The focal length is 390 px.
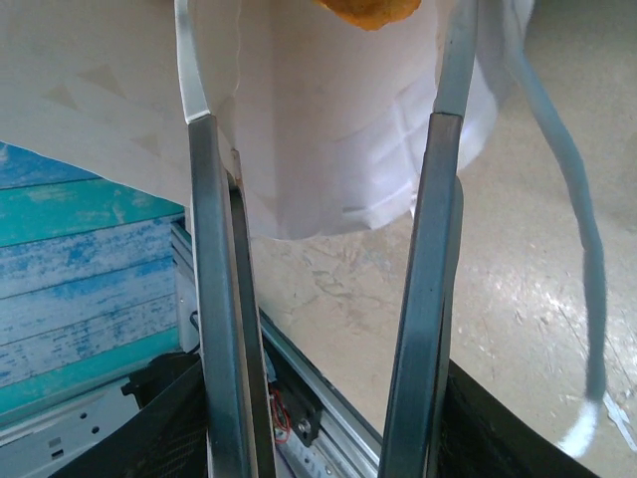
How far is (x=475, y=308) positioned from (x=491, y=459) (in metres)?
0.176

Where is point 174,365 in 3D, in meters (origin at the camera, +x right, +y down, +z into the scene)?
(-0.143, 0.129, 0.387)

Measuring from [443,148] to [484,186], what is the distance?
13.8cm

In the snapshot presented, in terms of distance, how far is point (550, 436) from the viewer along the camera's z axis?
0.206m

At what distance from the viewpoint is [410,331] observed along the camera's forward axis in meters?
0.075

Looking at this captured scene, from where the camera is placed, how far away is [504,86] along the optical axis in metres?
0.186

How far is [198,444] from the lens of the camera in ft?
0.270

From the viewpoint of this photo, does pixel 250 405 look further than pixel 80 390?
No

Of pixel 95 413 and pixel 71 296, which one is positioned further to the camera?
pixel 71 296

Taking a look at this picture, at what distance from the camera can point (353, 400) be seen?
345 millimetres

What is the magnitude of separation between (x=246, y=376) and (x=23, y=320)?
2.163 ft

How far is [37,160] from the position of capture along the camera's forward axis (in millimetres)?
497

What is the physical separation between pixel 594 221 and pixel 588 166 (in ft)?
0.079

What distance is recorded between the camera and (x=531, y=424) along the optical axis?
213 mm

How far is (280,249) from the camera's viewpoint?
390 millimetres

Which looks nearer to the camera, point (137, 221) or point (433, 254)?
point (433, 254)

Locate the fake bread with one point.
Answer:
[370, 12]

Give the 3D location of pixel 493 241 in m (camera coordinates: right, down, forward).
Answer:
(0.094, 0.003, 0.209)
